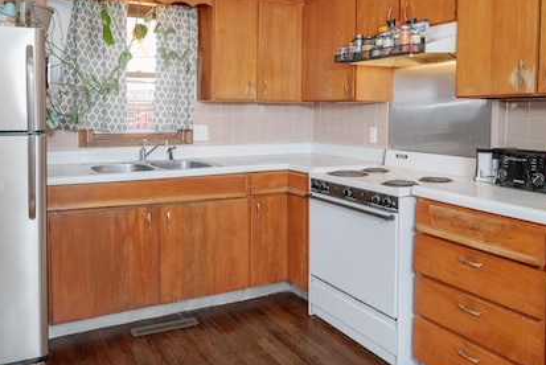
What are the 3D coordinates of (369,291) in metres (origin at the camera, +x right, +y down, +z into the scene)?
(0.50, 0.57, 2.83)

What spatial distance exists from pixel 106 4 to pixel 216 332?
2.19 m

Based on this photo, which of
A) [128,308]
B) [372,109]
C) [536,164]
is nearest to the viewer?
[536,164]

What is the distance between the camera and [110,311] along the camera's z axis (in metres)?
3.10

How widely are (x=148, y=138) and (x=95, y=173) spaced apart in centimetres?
85

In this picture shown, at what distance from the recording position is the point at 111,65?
3.55 meters

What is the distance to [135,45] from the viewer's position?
12.1 ft

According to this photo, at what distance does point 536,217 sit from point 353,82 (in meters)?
1.84

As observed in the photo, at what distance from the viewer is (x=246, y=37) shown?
12.6 ft

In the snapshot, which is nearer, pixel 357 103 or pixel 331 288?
pixel 331 288

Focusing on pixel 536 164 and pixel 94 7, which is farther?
pixel 94 7

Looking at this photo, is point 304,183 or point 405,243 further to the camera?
point 304,183

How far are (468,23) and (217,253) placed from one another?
1.95 meters

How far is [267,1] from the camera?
154 inches

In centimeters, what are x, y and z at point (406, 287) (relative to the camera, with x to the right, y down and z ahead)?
(65, 51, 265)

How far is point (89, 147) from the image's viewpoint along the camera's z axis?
141 inches

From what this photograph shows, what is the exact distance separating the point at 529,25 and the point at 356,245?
52.0 inches

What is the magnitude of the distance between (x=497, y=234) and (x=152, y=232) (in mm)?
1924

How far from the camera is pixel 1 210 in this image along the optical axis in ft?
8.05

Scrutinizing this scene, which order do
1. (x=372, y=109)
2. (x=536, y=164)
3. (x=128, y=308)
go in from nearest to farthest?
1. (x=536, y=164)
2. (x=128, y=308)
3. (x=372, y=109)

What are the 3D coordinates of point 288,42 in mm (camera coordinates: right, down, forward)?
(114, -1035, 4019)

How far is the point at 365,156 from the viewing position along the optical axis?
12.9 feet

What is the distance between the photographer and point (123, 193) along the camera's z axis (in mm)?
3078
